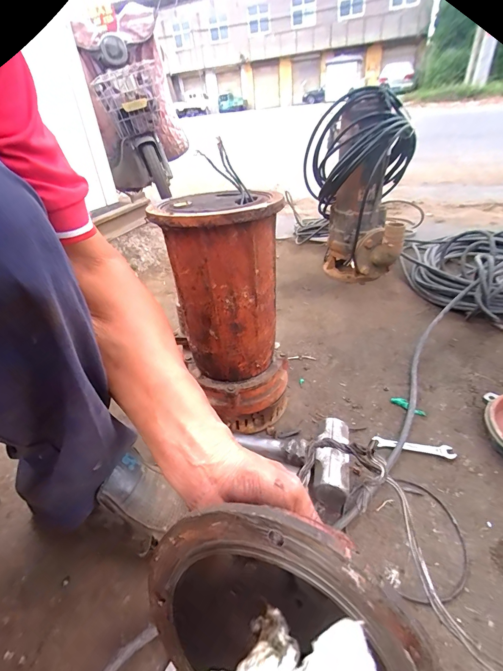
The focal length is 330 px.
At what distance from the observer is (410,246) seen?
3.604 feet

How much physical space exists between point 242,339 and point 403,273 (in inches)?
28.43

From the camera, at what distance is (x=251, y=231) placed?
0.411 m

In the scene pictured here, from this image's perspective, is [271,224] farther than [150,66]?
No

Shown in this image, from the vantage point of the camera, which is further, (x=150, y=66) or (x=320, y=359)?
(x=150, y=66)

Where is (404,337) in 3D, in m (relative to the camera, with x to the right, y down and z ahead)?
(0.351, 0.005, 0.754)

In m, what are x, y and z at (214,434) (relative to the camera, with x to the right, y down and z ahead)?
(-0.032, 0.087, 0.287)

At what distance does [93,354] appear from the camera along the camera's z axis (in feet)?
0.867

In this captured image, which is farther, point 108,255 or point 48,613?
point 48,613

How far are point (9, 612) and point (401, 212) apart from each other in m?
1.724

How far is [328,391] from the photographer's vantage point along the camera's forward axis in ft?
2.124

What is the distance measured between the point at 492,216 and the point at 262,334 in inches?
53.77

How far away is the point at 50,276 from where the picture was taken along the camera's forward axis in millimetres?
190

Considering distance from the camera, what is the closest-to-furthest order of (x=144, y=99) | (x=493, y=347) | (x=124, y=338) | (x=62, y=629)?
(x=124, y=338)
(x=62, y=629)
(x=493, y=347)
(x=144, y=99)

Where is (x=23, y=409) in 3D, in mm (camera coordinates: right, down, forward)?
(-162, 53, 233)

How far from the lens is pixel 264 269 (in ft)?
1.512

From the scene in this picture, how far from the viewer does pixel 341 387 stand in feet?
2.142

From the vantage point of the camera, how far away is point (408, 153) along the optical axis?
35.92 inches

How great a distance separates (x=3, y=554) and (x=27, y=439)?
0.974 ft

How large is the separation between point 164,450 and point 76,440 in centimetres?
7.0

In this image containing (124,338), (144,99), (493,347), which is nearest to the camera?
(124,338)

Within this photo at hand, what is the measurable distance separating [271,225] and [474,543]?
18.97 inches

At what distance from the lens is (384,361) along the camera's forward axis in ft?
2.279
